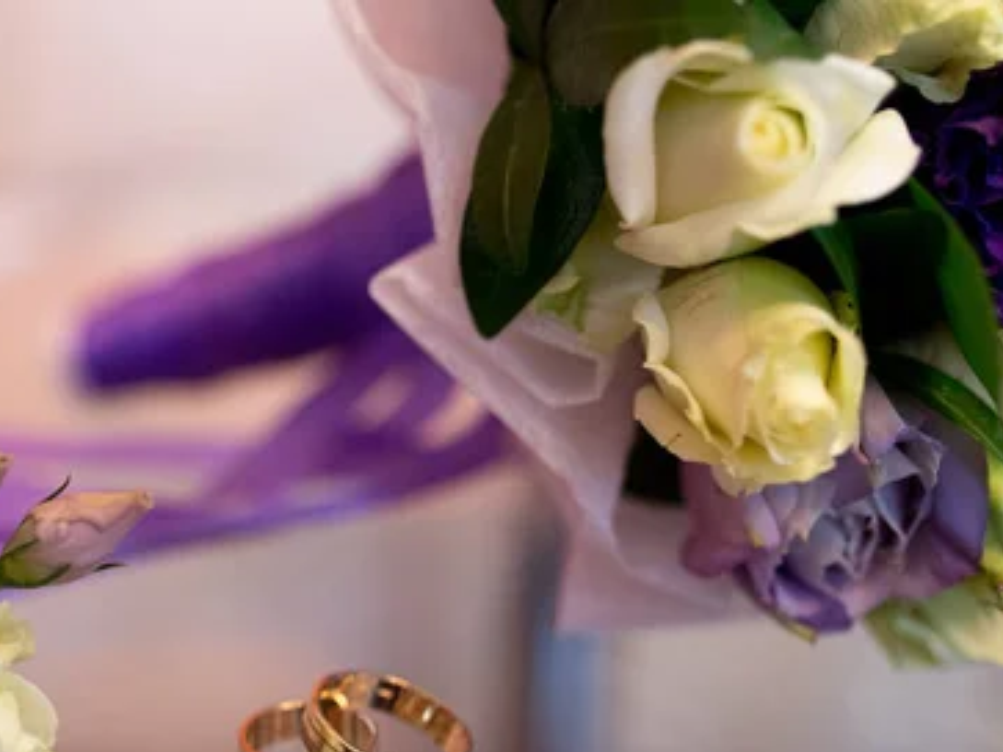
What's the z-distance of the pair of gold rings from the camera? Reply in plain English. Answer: I'd estimate 45 centimeters.
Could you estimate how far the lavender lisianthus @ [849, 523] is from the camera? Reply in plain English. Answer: Looks like 42 centimeters.
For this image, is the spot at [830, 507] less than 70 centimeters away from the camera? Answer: yes
